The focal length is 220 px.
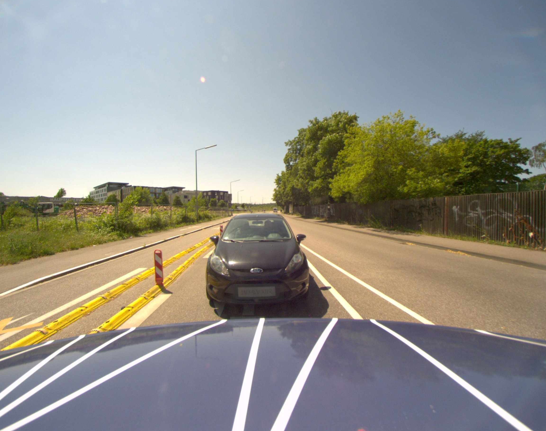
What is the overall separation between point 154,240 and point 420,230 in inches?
595

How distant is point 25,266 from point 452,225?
1710 cm

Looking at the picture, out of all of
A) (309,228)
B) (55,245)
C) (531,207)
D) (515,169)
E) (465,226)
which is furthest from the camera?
(515,169)

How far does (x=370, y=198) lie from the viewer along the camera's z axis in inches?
685

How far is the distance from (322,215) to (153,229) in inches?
802

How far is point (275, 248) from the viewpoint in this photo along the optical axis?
157 inches

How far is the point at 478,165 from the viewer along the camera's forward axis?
47.2 m

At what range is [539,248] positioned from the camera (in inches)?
308

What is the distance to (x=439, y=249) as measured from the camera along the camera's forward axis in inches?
354

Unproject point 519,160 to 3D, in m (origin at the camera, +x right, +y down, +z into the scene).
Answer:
(49.04, -11.03, 45.44)

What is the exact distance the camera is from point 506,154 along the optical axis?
45.0m

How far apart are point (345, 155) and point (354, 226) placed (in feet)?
21.3

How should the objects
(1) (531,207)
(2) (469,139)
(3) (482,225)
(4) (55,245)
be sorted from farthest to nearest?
(2) (469,139)
(3) (482,225)
(4) (55,245)
(1) (531,207)

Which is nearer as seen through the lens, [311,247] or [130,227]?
[311,247]

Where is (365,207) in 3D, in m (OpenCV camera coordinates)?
(7.73, -0.65, 18.57)

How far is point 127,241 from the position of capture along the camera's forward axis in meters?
11.1

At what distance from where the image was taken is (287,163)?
1372 inches

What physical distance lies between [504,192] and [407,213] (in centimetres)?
5016

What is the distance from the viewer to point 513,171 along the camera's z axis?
43.5m

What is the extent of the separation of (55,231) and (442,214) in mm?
22158

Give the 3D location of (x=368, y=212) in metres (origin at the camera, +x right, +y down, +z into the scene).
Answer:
(7.82, -0.24, 18.14)

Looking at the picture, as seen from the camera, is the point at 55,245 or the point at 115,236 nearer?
the point at 55,245

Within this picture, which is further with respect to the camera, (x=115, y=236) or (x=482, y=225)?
(x=115, y=236)
